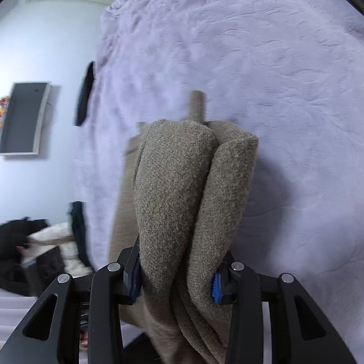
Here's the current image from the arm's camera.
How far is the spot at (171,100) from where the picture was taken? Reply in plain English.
Maybe 22.4 centimetres.
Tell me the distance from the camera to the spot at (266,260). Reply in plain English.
That's 11.3 centimetres.
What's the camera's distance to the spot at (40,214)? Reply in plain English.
About 105.8 centimetres from the camera.
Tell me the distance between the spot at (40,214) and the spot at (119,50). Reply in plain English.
Just about 137.0 centimetres.
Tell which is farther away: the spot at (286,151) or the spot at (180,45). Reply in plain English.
The spot at (180,45), it's more distant.
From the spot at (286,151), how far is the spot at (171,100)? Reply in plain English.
roughly 17.7 centimetres
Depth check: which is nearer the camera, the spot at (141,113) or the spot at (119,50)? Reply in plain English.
The spot at (141,113) is closer to the camera.
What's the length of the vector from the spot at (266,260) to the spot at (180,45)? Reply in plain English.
My estimate is 29.8 centimetres.
